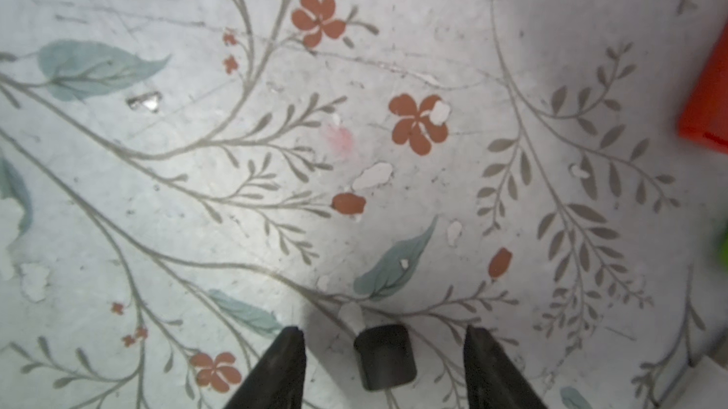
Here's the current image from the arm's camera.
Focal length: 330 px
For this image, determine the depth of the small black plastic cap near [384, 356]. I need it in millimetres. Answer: Close to 98 millimetres.
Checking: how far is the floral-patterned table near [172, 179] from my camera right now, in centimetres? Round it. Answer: Roughly 9 centimetres from the viewpoint.
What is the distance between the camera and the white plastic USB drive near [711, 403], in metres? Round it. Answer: The depth is 0.11 metres.
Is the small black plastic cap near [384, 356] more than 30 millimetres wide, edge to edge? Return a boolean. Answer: False
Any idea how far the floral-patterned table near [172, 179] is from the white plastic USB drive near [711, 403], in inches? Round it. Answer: About 7 inches, straight-line.
